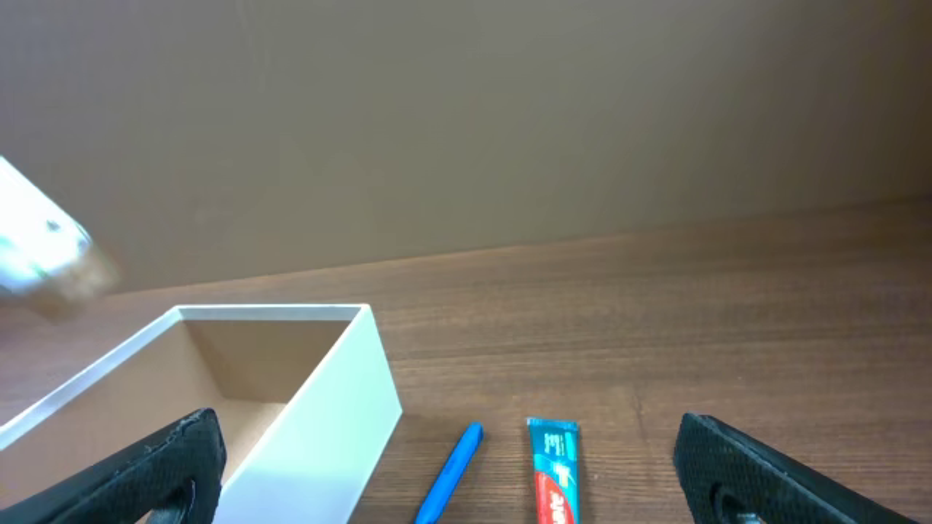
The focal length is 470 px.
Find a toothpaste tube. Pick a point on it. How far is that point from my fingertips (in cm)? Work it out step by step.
Where the fingertips would meet: pixel (460, 433), depth ≈ 9.5 cm
Toothpaste tube: pixel (555, 434), depth ≈ 31.8 cm
Ahead = object depth − fingertip depth = 31.8 − 9.5 = 22.3 cm
Right of the fingertips ≈ 6.3 cm
Down from the fingertips ≈ 8.3 cm
Total distance = √(ahead² + right² + down²) = √(22.3² + 6.3² + 8.3²) = 24.6 cm
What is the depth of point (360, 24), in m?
0.516
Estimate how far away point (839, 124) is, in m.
0.520
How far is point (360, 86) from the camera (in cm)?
54.9
